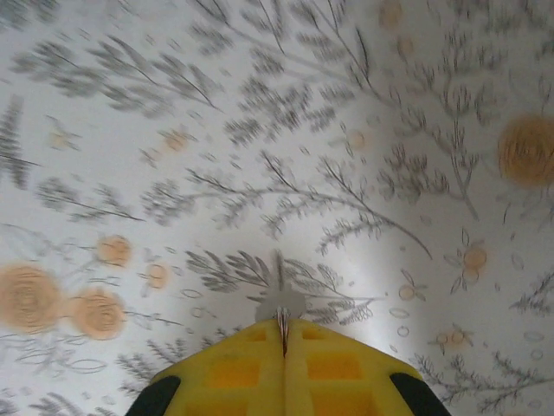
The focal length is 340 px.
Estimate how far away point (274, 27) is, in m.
0.17
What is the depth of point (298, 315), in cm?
19.0
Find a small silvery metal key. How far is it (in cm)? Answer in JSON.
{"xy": [283, 303], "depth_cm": 18.9}
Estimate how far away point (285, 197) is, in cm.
18.4
